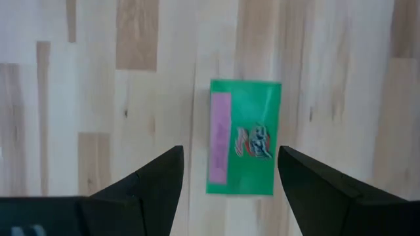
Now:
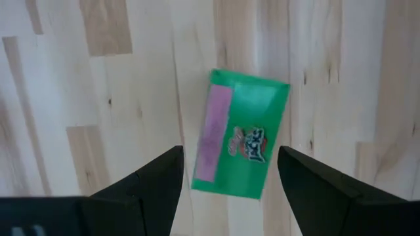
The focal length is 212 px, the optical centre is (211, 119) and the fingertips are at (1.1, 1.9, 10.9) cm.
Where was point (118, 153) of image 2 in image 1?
[124, 163]
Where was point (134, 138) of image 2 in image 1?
[143, 151]
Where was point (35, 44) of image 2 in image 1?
[66, 51]
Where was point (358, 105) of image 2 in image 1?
[358, 144]
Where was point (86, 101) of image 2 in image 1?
[103, 110]
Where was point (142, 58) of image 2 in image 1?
[163, 78]
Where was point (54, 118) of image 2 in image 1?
[68, 123]
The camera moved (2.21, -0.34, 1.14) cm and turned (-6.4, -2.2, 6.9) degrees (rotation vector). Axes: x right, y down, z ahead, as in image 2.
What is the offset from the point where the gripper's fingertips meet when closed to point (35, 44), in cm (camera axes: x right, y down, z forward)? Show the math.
Same point in image 1: (66, 51)
Lens distortion: small
Corrected for the turn = (66, 51) rotated by (6.4, 2.2, -6.9) degrees = (64, 44)
Parallax in x = 64 - 35 = 29 px
Pixels from centre = 64 - 211 = -147 px
Depth = (focal length * move right - pixels from centre * move ahead) / parallax = (212 * 2.21 - (-147) * 1.14) / 29 = (468.52 - (-167.58)) / 29 = 636.1 / 29 = 21.9 cm
Right of the camera ~ -18.4 cm
Down from the camera ~ -7.9 cm
Offset = (right, down, depth) - fingertips = (-18.4, -7.9, 21.9) - (1.1, 1.9, 10.9) = (-19.5, -9.8, 11.0) cm
Is that point where the fingertips would close? no
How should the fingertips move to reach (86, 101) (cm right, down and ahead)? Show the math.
Same point in image 1: (103, 110)
Lens distortion: small
Corrected for the turn = (103, 110) rotated by (6.4, 2.2, -6.9) degrees = (111, 99)
Parallax in x = 111 - 86 = 25 px
Pixels from centre = 111 - 211 = -100 px
Depth = (focal length * move right - pixels from centre * move ahead) / parallax = (212 * 2.21 - (-100) * 1.14) / 25 = (468.52 - (-114)) / 25 = 582.52 / 25 = 23.3 cm
Right of the camera = (x - centre x) * depth / focal length = (86 - 211) * 23.3 / 212 = -13.7 cm
Down from the camera = (y - centre y) * depth / focal length = (101 - 119) * 23.3 / 212 = -2.0 cm
Offset = (right, down, depth) - fingertips = (-13.7, -2.0, 23.3) - (1.1, 1.9, 10.9) = (-14.8, -3.9, 12.4) cm
Is that point where the fingertips would close? no
